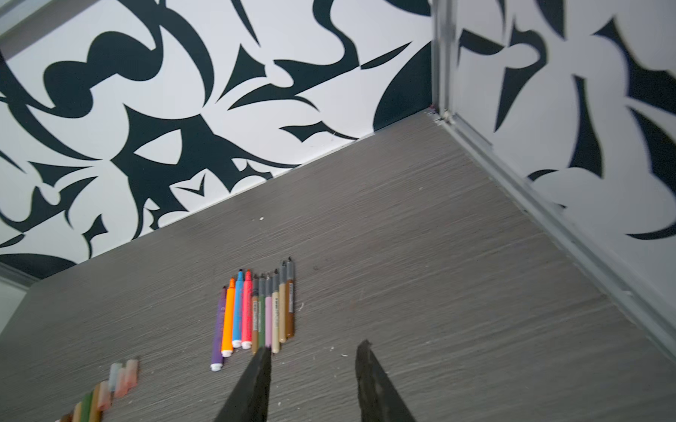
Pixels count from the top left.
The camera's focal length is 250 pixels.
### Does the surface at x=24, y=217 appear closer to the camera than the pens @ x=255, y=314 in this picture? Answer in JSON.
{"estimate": false}

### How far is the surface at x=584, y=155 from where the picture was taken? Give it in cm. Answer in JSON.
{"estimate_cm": 33.2}

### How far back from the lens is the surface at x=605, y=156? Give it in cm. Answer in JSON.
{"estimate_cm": 31.0}

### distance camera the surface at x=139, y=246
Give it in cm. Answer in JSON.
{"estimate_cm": 58.3}

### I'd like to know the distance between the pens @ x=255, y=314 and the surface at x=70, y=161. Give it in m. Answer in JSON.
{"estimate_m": 0.523}

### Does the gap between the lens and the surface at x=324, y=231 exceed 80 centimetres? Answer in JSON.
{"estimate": false}

